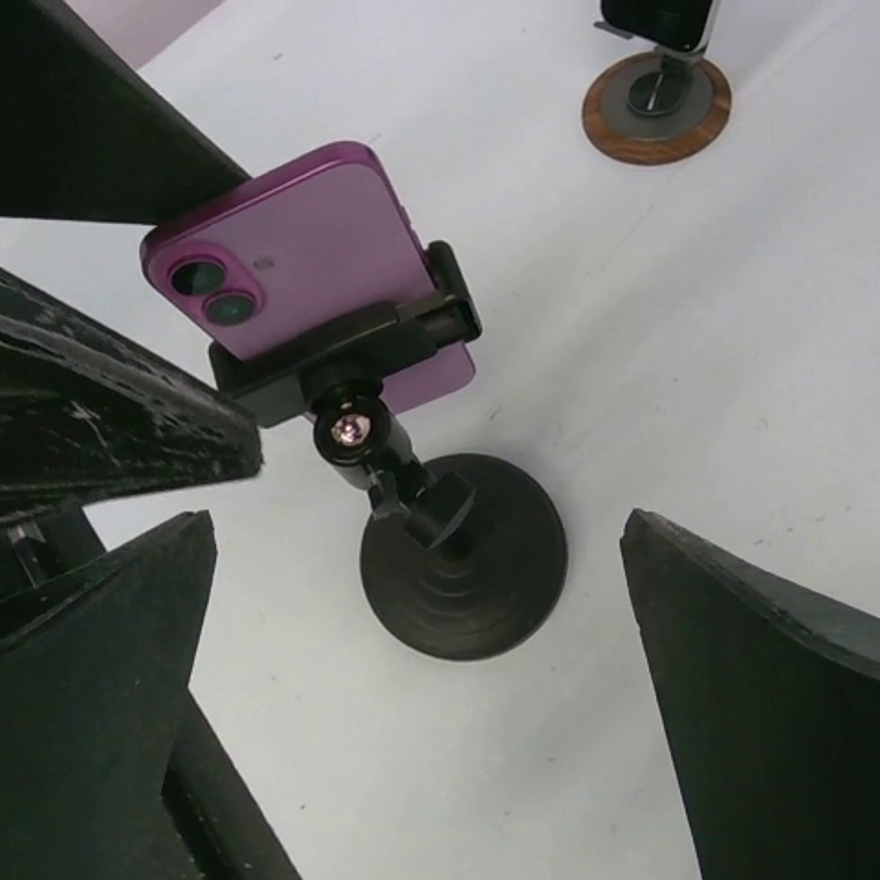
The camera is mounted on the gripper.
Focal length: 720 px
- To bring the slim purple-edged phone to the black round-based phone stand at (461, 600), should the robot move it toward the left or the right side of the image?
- Right.
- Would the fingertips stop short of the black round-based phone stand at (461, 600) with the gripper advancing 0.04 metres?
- Yes.
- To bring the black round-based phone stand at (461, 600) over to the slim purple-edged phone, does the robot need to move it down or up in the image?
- Up.
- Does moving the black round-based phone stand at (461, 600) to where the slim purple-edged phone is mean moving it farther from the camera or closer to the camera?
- Closer.
